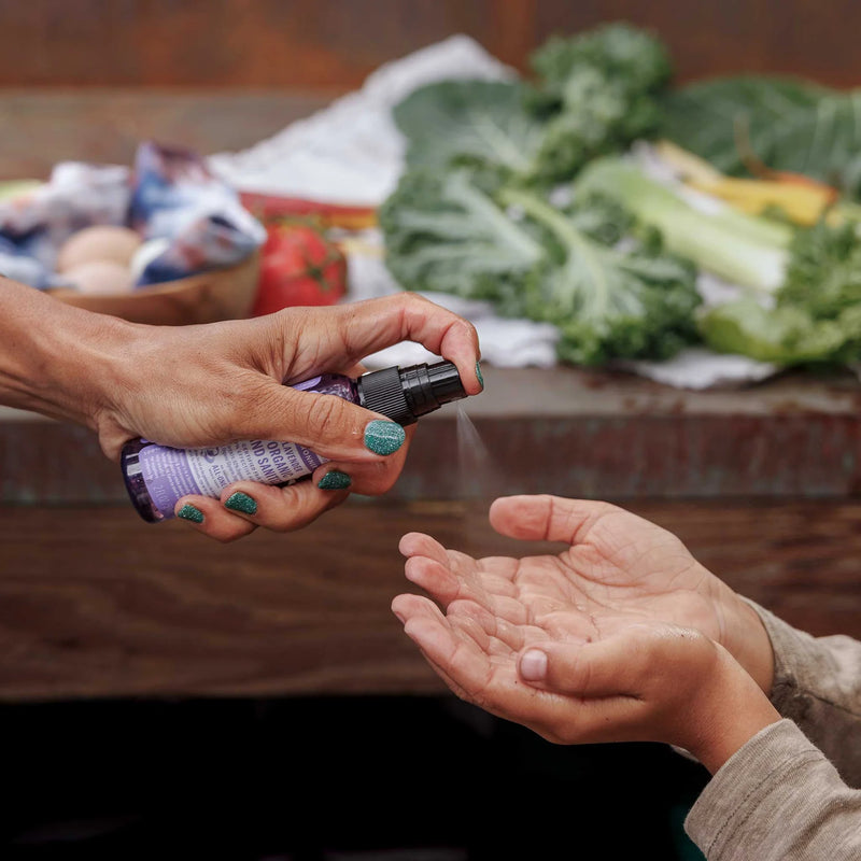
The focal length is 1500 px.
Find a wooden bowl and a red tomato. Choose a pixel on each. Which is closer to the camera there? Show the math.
Wooden bowl: at (179, 297), depth: about 124.2 cm
Red tomato: at (298, 269), depth: about 141.0 cm
Compare the depths: 124.2 < 141.0
Answer: wooden bowl
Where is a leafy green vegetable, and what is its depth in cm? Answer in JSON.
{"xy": [544, 264], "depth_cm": 140.5}
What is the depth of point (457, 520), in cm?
128.1
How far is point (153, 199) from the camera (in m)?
1.376
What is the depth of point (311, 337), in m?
0.999
